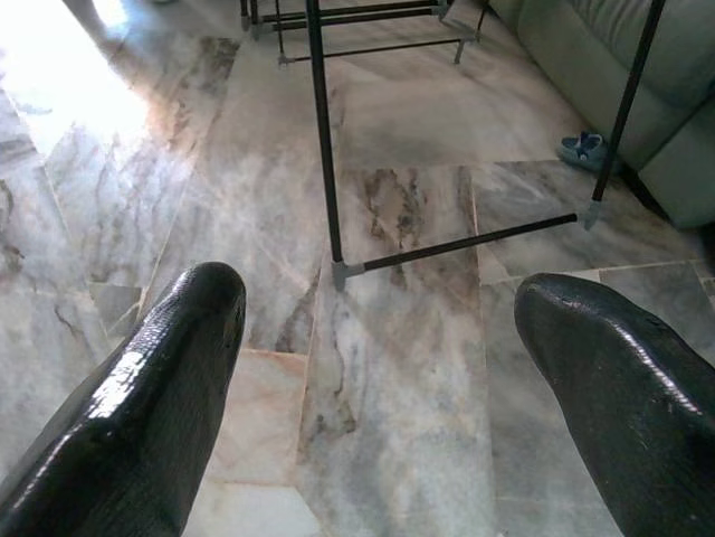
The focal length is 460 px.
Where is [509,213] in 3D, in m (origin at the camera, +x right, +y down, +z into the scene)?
(0.312, -0.120, 0.954)

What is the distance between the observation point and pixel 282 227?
88.3 cm

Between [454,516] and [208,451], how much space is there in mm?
672

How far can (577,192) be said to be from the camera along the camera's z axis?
100.1cm

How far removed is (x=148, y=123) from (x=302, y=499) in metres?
0.840

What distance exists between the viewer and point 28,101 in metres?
1.005

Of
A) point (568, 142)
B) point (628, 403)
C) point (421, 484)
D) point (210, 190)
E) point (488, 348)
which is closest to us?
point (628, 403)

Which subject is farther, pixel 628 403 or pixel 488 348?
pixel 488 348

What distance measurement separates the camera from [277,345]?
2.498 ft

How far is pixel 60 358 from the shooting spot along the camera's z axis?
0.722 m

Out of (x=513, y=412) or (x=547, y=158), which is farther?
(x=547, y=158)

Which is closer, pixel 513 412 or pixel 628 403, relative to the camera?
pixel 628 403

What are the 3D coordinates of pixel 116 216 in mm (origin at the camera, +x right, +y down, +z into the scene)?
(-475, -104, 868)

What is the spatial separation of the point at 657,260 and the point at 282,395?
0.790 meters

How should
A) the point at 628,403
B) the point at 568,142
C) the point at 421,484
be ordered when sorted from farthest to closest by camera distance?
the point at 568,142
the point at 421,484
the point at 628,403

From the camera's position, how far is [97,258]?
0.819 metres

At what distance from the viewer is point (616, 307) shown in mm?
76

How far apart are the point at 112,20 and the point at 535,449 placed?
140.3 centimetres

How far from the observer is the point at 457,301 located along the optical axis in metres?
0.832

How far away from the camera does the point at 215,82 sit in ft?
3.564

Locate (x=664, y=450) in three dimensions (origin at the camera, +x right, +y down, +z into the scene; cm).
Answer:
(4.1, 2.4, 6.1)

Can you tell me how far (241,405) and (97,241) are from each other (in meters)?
0.426

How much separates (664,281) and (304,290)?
710 millimetres
